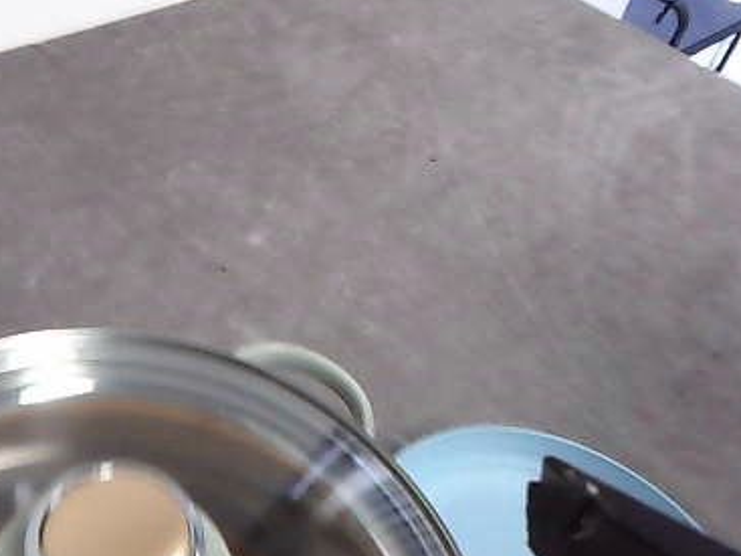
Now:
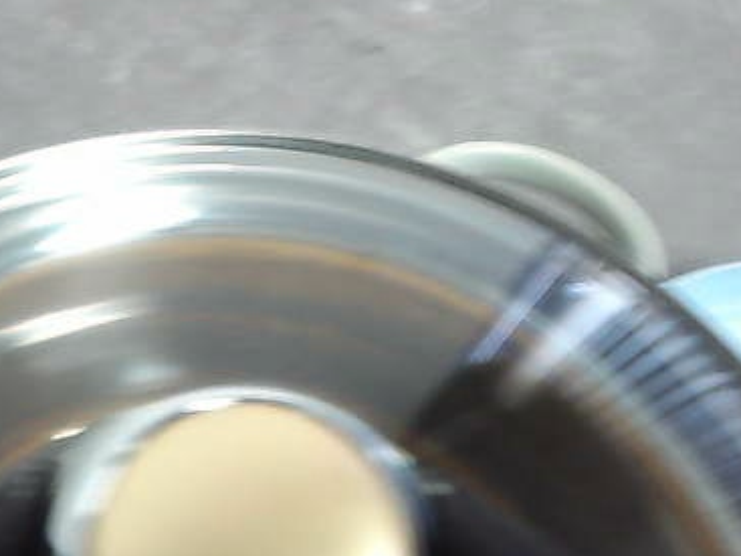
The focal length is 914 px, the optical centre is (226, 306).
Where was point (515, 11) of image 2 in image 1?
[324, 245]
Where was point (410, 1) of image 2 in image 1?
[248, 235]
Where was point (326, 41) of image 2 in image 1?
[187, 262]
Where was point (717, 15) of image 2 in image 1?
[464, 253]
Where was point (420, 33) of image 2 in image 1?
[256, 259]
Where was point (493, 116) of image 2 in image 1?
[306, 320]
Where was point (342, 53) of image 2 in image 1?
[199, 271]
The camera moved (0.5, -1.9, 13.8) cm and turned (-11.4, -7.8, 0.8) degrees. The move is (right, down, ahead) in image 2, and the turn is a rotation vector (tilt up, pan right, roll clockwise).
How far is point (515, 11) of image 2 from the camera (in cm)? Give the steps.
Match in image 1: (324, 245)
Lens distortion: small
Without the rotation = (324, 245) rotated by (11.4, 7.8, -0.8) degrees = (456, 51)
Shift in x = 456 − 515 = -59 px
Pixels from centre = 456 − 226 = 230 px
Depth = (focal length × move right − pixels from centre × move ahead) / shift = (914 × 0.5 − 230 × 13.8) / (-59) = (457 − 3174) / (-59) = -2717 / (-59) = 46.1 cm
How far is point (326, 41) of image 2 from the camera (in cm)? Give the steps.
Match in image 1: (187, 262)
Lens distortion: small
Without the rotation = (187, 262) rotated by (11.4, 7.8, -0.8) degrees = (311, 74)
Shift in y = 74 − 41 = 33 px
Pixels from centre = 74 − 306 = -232 px
Depth = (focal length × move down − pixels from centre × move ahead) / shift = (914 × (-1.9) − (-232) × 13.8) / 33 = (-1736.6 − (-3201.6)) / 33 = 1465 / 33 = 44.4 cm
